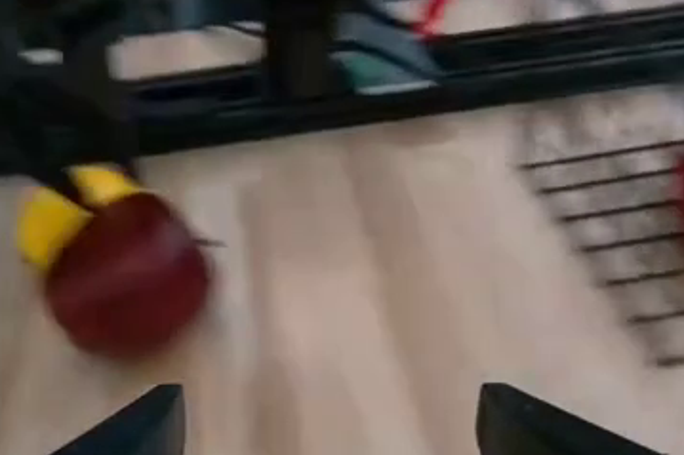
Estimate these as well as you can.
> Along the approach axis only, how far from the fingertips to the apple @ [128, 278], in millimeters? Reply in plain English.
To be level with the apple @ [128, 278], the gripper must still advance 156 millimeters.
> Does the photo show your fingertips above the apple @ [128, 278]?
No.
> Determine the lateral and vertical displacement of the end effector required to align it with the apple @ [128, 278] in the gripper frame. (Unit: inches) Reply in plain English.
To line the gripper up with the apple @ [128, 278] in its own frame, it should move 3 inches left and 1 inch down.
